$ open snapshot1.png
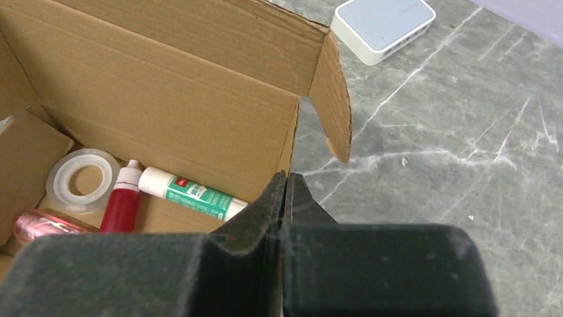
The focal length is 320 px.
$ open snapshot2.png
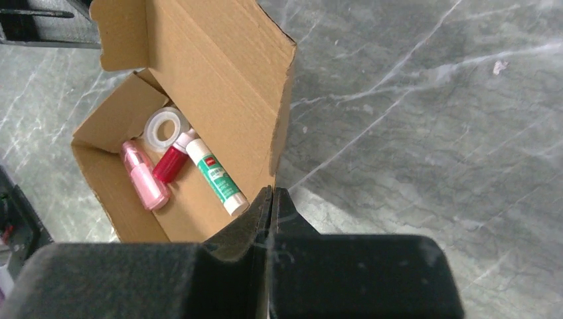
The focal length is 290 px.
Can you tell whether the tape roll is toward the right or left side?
left
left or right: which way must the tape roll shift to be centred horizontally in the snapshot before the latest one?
right
